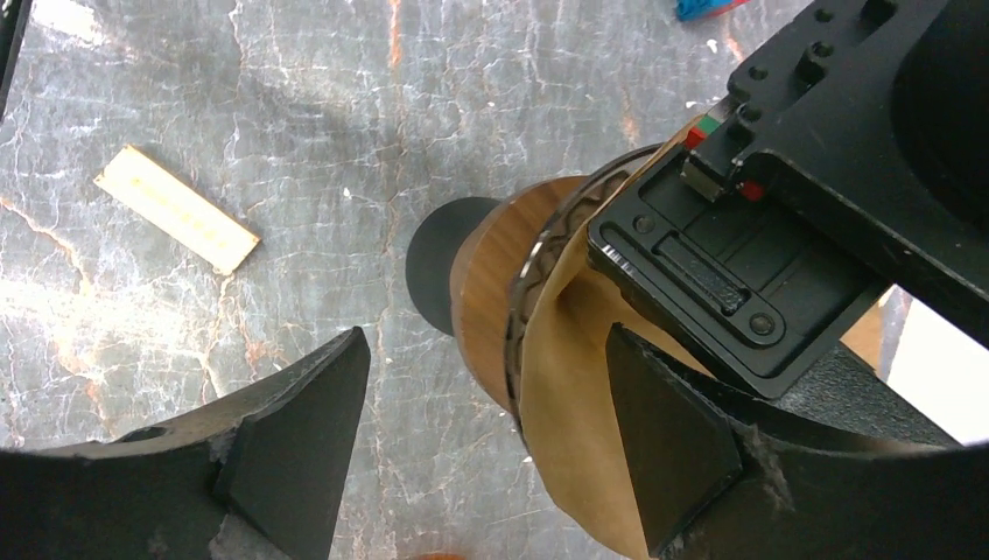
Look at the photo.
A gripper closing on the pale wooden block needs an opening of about 2.4 cm.
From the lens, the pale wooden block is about 24.9 cm away.
